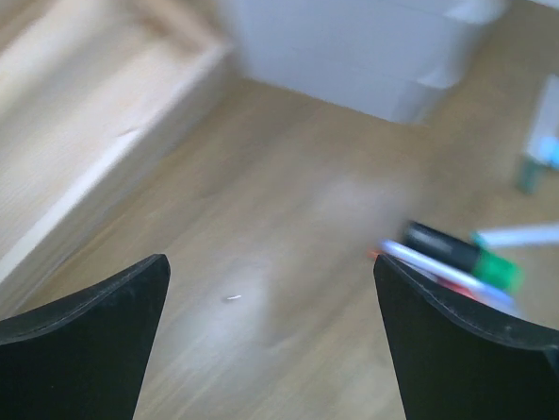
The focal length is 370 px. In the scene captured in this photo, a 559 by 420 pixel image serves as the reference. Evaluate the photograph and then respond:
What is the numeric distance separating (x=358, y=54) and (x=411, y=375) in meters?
0.251

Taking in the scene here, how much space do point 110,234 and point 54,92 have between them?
171mm

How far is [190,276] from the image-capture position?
14.15 inches

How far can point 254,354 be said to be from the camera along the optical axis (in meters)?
0.341

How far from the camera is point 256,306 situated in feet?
1.144

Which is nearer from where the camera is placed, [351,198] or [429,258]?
[429,258]

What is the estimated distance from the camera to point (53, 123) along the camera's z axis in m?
0.396

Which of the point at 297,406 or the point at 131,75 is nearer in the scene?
the point at 297,406

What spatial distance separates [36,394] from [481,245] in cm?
35.3

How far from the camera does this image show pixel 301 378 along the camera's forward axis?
333mm

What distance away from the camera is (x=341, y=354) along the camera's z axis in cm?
33.4

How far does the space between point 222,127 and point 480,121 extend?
0.259m

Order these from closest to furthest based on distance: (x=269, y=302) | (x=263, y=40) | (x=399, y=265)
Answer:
(x=399, y=265) < (x=263, y=40) < (x=269, y=302)

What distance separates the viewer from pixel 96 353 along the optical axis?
0.309ft

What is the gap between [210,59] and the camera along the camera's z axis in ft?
1.120

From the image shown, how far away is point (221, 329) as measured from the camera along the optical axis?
0.348 m

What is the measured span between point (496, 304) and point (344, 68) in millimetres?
248

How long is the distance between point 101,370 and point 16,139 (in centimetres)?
39.8

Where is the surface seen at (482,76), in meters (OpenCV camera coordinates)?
(0.206, -0.135, 0.371)

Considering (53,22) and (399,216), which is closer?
(399,216)

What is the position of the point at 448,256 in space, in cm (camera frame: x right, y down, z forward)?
(15.1, 4.1, 32.5)

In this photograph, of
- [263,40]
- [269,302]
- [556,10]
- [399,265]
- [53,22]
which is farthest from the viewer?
[53,22]

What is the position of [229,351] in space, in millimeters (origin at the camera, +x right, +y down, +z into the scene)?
(-47, 133, 343)
